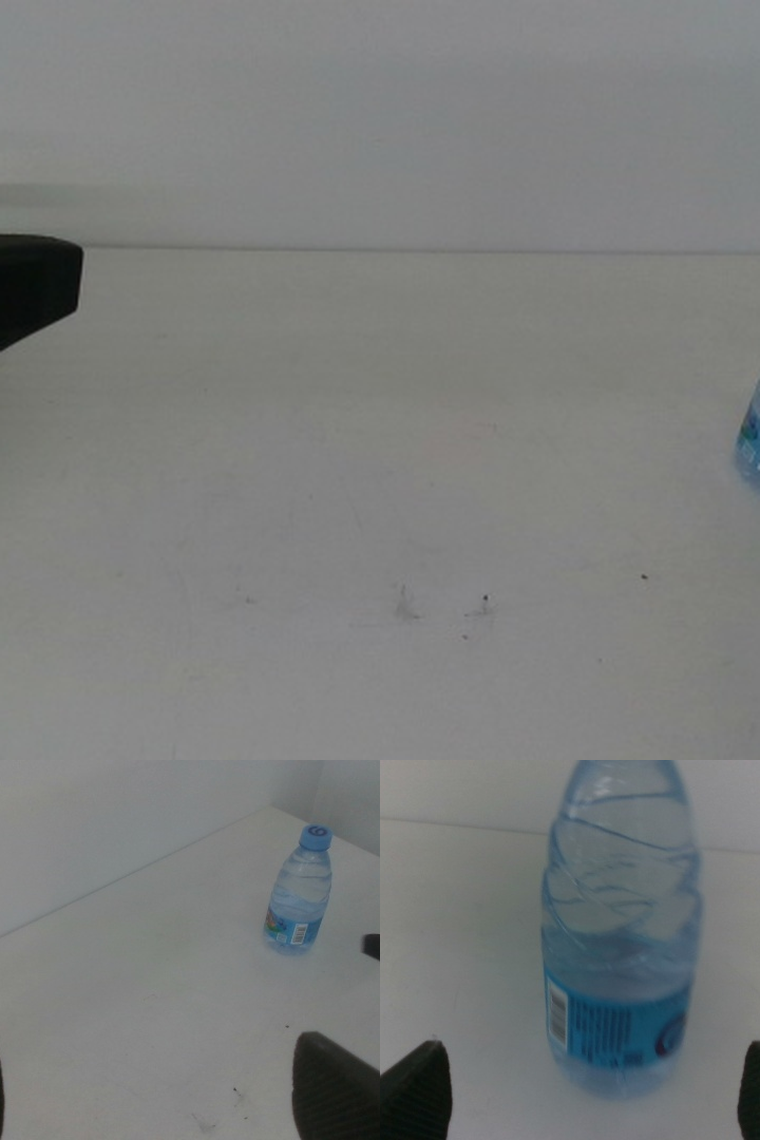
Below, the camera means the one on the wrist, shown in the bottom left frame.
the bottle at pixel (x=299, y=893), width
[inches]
2.4 in.
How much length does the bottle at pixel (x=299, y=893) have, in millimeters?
150 mm.
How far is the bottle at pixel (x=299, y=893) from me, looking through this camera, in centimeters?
53.9 cm.
